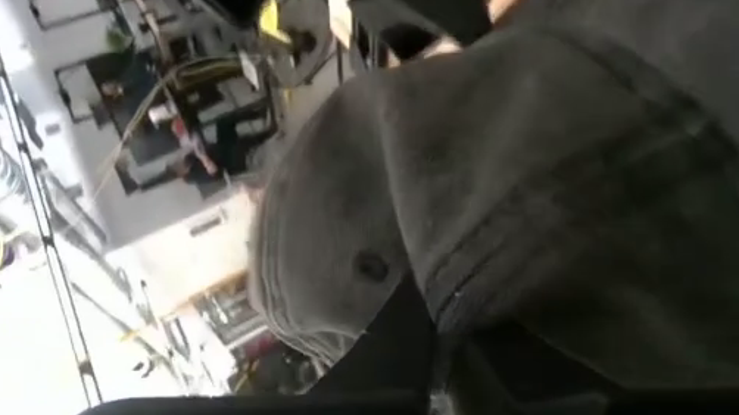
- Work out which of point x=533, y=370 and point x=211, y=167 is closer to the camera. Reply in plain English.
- Between point x=533, y=370 and point x=211, y=167, the lens is nearest to point x=533, y=370.
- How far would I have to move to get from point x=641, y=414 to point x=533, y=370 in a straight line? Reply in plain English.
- In the real scene, point x=641, y=414 and point x=533, y=370 are separated by 0.029 m, point to point.
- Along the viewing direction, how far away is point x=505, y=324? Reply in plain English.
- The distance between the lens and point x=505, y=324 is 0.077 m.
